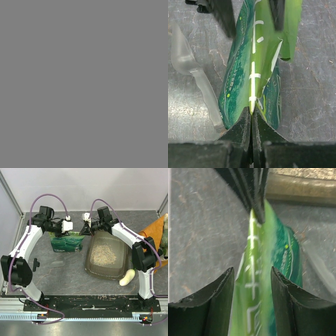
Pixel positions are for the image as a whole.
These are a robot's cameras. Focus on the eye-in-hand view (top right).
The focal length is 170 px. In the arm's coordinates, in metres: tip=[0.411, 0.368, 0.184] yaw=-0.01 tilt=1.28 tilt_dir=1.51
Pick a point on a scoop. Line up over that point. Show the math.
Scoop: pixel (195, 72)
Spot straight below the gripper: (251, 111)
Gap right in the picture ≈ -0.084 m
Gap up in the picture ≈ 0.109 m
Picture right, in the arm's axes = (cos(yaw), sin(yaw)) = (cos(-0.01), sin(-0.01)) = (1.000, -0.010)
Picture up, in the arm's axes = (-sin(yaw), cos(yaw)) = (0.010, 1.000)
Move = gap right × picture right + gap up × picture up = -0.084 × (1.000, -0.010) + 0.109 × (0.010, 1.000) = (-0.083, 0.110) m
Target = tip + move = (0.411, 0.368) + (-0.083, 0.110) = (0.328, 0.478) m
Distance to move = √((-0.083)² + 0.110²) = 0.138 m
Lined up before moving (within 0.02 m)? 0.138 ≥ 0.02, so no
